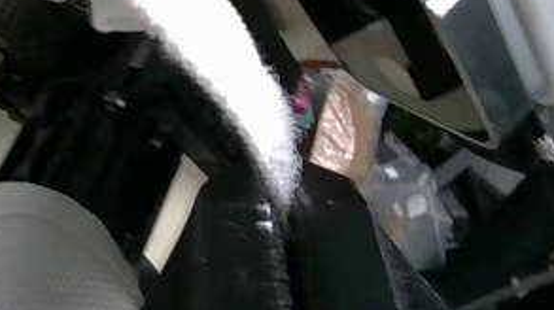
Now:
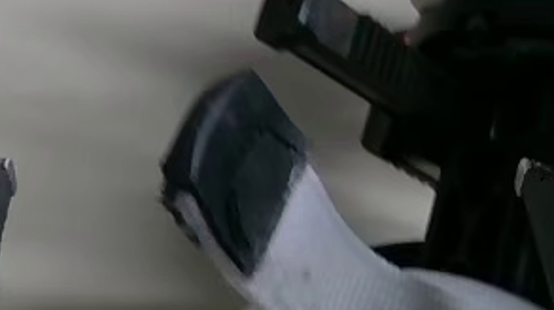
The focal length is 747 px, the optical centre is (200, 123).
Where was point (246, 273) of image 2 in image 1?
moved
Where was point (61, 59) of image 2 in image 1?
out of view
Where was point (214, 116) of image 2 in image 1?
moved
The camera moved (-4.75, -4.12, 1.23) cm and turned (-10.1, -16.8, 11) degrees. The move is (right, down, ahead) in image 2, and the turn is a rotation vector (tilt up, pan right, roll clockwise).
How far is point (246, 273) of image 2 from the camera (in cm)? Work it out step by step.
In image 1: it moved, so can't triangulate
Depth by eye: about 8.3 cm
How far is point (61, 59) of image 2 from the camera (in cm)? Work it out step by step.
In image 1: out of view, so can't triangulate
Depth by eye: about 19.4 cm
